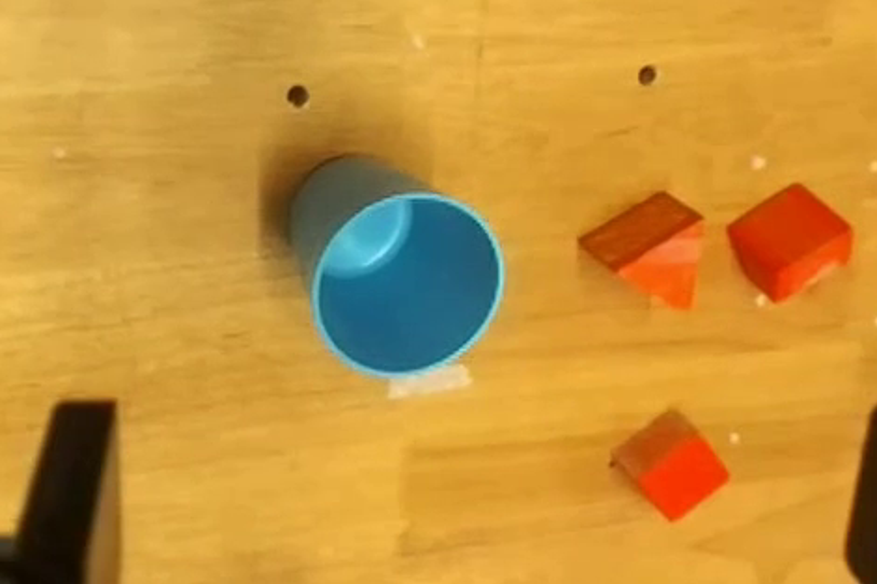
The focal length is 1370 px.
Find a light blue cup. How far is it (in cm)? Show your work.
Location: (403, 269)
Edge pixels: (369, 158), (432, 368)
Span in the image = sqrt((432 - 369)**2 + (368 - 158)**2) = 219 px
Physical span ~ 9.1 cm
Distance from the camera = focal length * physical span / span in the image = 1370 * 9.1 / 219 = 56.9 cm
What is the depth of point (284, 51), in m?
0.572
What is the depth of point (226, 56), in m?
0.569
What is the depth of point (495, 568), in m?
0.693
